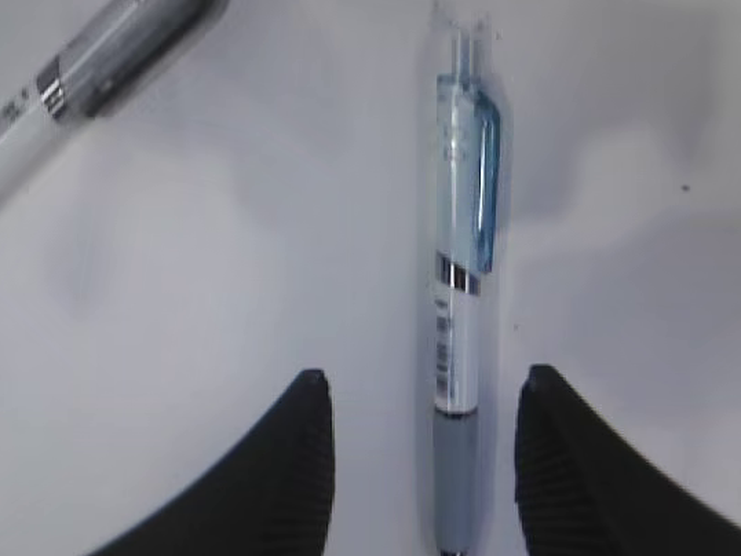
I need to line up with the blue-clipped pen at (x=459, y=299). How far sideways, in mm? Right: 11 millimetres.
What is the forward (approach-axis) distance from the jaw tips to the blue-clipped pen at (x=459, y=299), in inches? 2.1 inches.
